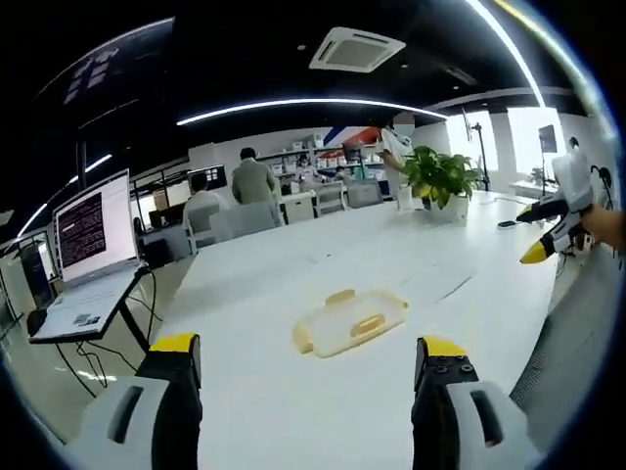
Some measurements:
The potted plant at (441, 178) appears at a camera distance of 0.676m.
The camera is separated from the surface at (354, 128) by 5.658m.
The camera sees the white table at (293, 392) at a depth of 0.219m.
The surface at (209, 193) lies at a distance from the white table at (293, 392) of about 2.342m.
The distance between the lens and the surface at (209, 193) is 2.134m.
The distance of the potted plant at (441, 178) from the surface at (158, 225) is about 5.703m.
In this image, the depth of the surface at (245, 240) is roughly 1.065m.
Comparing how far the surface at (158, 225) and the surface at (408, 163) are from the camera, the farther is the surface at (158, 225).
